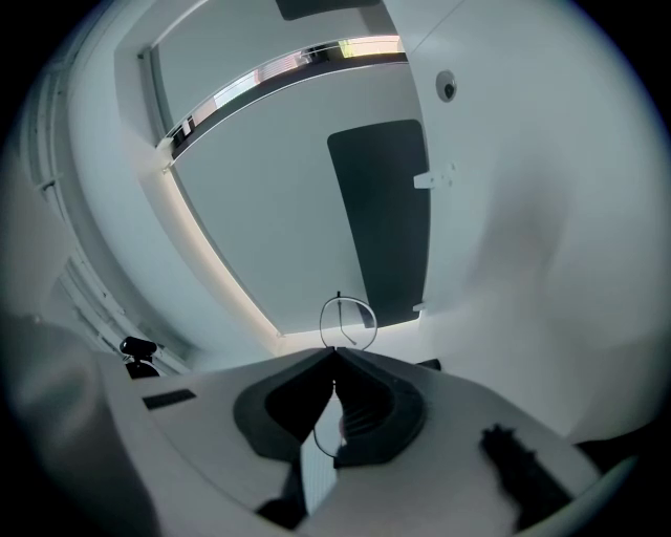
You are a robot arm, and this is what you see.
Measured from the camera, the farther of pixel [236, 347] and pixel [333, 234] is pixel [236, 347].
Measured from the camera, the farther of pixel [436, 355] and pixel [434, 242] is pixel [436, 355].
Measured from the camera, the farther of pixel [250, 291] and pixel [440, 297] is pixel [250, 291].
